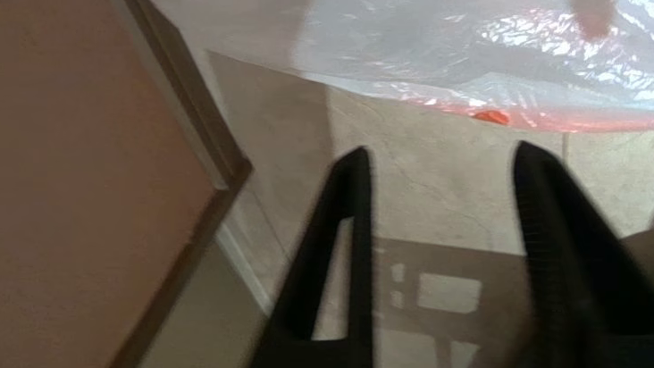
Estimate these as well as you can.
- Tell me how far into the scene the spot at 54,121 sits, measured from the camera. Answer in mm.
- It's roughly 393 mm from the lens.
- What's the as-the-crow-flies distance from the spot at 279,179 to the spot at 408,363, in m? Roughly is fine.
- Looks like 0.35 m.
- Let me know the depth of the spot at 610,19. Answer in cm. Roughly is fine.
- Depth: 29 cm.
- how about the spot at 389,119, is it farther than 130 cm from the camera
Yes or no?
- No
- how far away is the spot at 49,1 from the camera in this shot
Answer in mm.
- I'd estimate 385 mm.
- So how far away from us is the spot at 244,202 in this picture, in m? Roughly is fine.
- Approximately 0.64 m.
